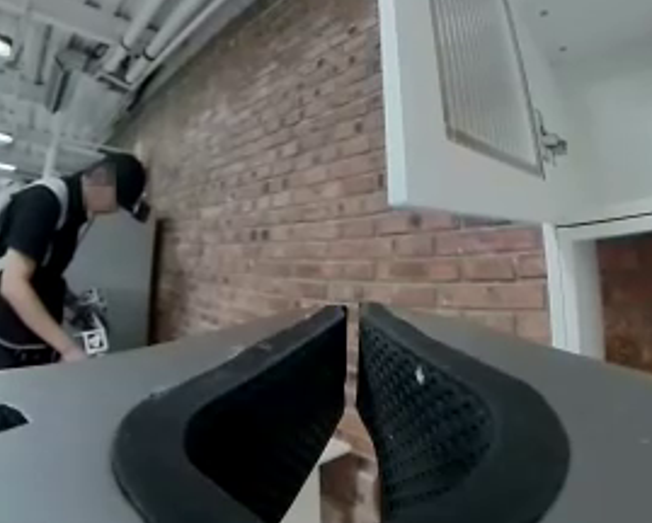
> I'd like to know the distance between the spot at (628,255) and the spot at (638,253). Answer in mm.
Approximately 17 mm
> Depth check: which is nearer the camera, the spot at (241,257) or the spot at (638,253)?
The spot at (638,253)
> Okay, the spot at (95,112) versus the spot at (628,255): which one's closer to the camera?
The spot at (628,255)
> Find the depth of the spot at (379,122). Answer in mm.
Approximately 954 mm
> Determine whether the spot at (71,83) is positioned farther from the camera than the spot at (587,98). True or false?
True
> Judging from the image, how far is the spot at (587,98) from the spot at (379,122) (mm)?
Approximately 563 mm
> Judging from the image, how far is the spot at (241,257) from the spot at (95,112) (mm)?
Approximately 3053 mm
